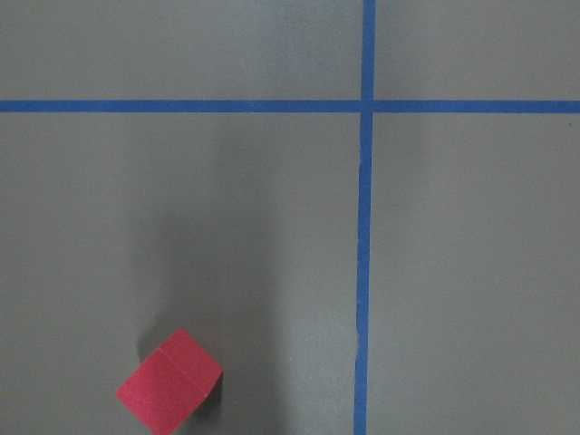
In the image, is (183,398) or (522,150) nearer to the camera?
(183,398)

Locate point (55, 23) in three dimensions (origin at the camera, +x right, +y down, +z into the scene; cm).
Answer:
(-19.7, -16.2, 35.0)

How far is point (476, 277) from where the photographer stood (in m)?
0.339

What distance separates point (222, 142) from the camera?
13.61 inches

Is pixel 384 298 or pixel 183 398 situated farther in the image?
pixel 384 298

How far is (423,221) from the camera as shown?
339mm

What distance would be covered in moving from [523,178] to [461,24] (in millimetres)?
133

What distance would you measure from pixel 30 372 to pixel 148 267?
14.1 cm

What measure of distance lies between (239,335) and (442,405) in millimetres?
177

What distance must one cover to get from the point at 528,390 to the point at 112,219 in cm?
37.2

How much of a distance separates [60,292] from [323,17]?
31.8cm

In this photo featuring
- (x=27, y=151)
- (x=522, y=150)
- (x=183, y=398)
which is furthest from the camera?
(x=27, y=151)

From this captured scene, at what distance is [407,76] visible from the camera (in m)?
0.336

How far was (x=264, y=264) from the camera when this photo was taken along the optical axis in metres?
0.348

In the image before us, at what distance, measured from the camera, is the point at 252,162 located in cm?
34.5

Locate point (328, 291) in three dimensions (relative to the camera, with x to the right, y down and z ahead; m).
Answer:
(0.032, 0.062, 0.346)

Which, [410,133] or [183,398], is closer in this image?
[183,398]

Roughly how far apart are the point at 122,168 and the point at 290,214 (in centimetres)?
14.6

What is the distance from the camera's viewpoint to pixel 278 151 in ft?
1.127

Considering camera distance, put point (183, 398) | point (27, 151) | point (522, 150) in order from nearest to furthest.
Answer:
point (183, 398), point (522, 150), point (27, 151)

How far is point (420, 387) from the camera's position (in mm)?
345

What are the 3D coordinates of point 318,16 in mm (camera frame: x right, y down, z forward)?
(23, -161, 338)

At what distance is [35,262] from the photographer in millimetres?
358
